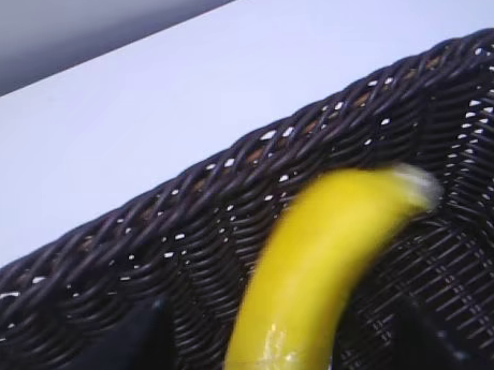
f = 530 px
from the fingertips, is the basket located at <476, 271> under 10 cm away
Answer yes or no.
no
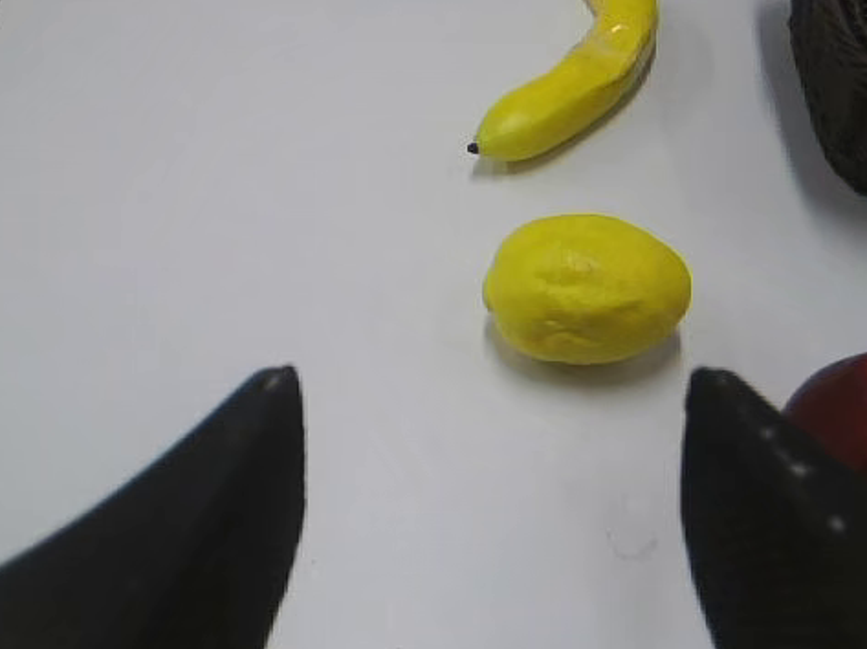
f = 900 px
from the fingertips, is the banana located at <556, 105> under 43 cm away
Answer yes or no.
yes
